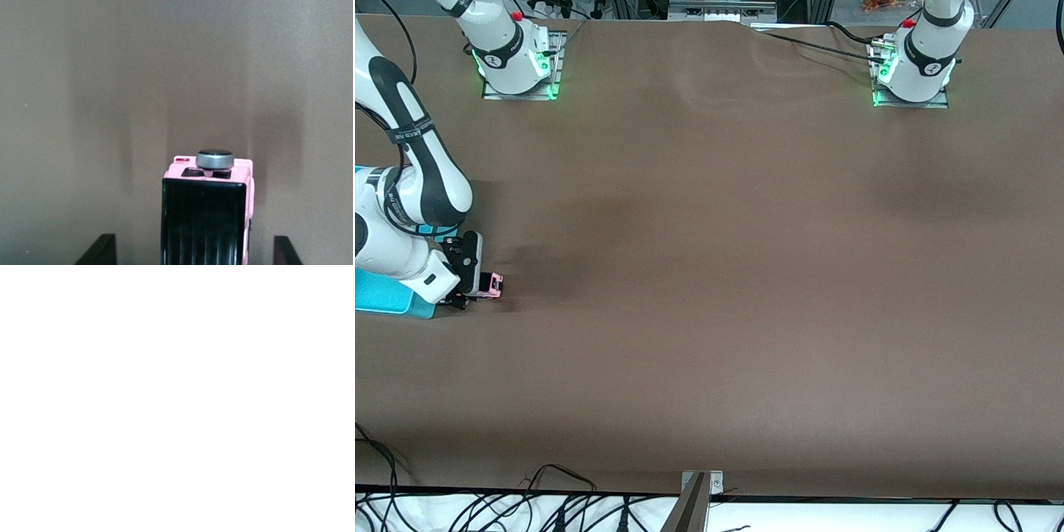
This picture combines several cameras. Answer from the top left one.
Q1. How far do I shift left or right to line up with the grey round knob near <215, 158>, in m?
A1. The side-to-side move that centers the gripper on the grey round knob near <215, 158> is 0.010 m to the right.

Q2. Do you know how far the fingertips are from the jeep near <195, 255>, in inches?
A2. The gap from the gripper tips to the jeep near <195, 255> is around 1.2 in.

